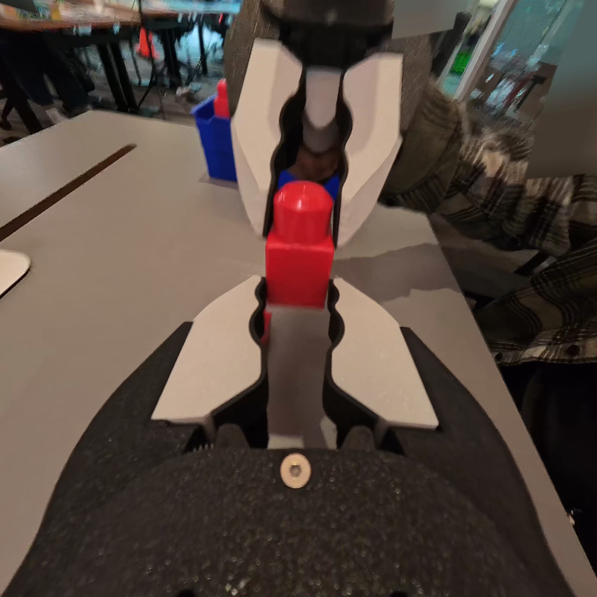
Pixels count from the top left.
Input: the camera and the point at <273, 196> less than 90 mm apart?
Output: no
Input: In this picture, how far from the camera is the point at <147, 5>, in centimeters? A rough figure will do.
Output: 218 cm
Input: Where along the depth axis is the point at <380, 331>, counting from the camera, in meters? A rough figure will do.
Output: 0.09 m
